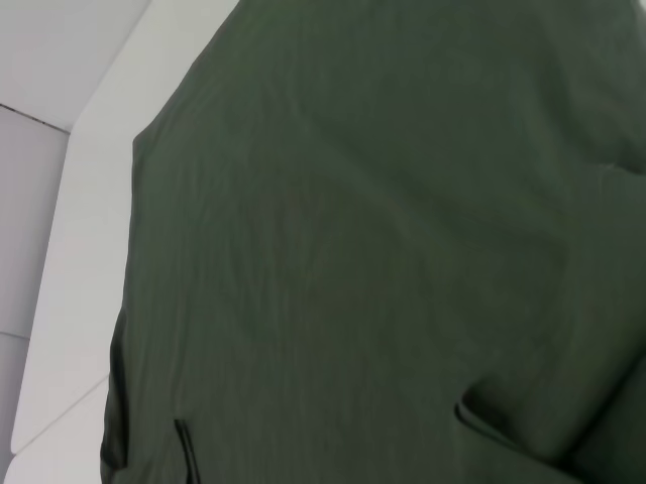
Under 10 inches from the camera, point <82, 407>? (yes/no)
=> no
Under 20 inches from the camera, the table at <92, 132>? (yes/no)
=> no
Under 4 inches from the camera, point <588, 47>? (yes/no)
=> no
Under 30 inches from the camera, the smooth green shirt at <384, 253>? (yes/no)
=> yes
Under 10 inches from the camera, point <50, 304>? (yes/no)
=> no
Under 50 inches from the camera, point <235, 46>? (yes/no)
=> yes
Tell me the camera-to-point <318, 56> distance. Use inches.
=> Roughly 17.7 inches from the viewpoint.
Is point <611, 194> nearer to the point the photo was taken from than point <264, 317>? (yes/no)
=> yes
